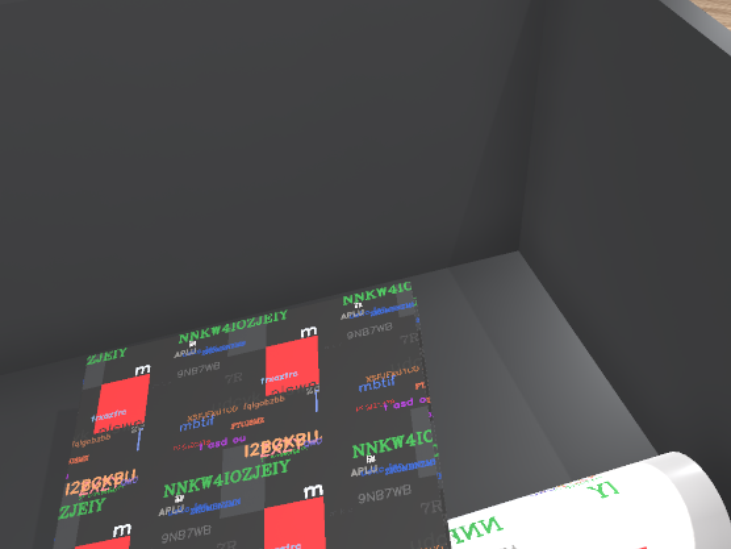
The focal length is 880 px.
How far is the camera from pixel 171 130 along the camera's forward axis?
0.450m

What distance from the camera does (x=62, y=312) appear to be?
0.503 meters

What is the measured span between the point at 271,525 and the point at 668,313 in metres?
0.210

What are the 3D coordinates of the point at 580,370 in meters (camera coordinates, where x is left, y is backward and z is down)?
(-0.124, -0.505, 0.055)

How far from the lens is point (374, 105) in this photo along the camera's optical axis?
1.566 ft

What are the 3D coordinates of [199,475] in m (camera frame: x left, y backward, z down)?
(0.072, -0.383, 0.087)

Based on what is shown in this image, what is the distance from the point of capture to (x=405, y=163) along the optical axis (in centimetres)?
50.9

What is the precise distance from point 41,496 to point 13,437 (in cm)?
4.6

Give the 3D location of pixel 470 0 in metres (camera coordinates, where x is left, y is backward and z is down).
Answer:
(-0.054, -0.454, -0.140)

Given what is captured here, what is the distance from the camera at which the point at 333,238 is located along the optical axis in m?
0.529

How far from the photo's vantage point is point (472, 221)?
21.85 inches

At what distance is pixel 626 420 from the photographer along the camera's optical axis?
18.80 inches

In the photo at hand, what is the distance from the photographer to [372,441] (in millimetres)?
371

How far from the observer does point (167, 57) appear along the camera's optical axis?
424mm
